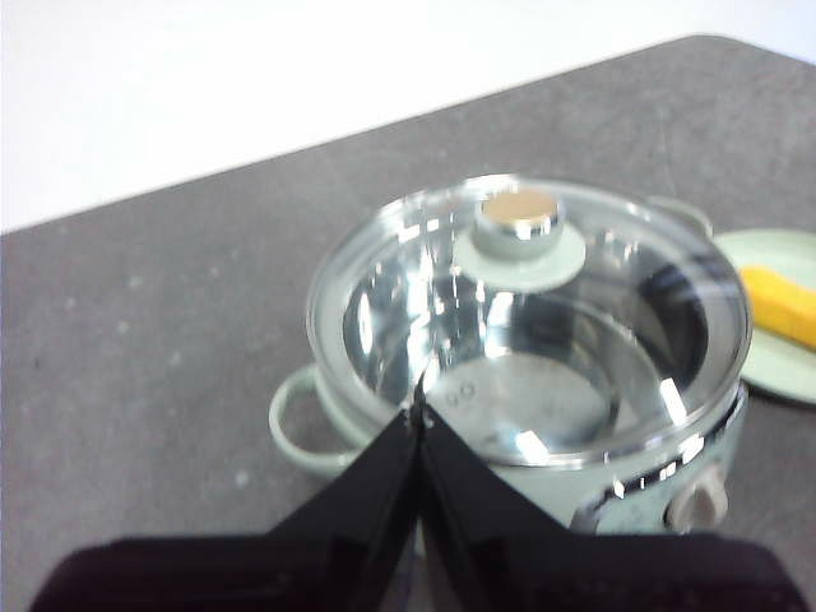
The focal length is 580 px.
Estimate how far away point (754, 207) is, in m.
0.591
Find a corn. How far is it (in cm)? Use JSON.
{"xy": [783, 305], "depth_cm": 45.2}
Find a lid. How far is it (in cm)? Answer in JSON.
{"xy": [545, 357], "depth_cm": 42.7}
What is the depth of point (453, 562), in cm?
8.3
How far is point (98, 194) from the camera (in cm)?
73.9
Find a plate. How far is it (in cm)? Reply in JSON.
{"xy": [780, 366], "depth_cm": 44.1}
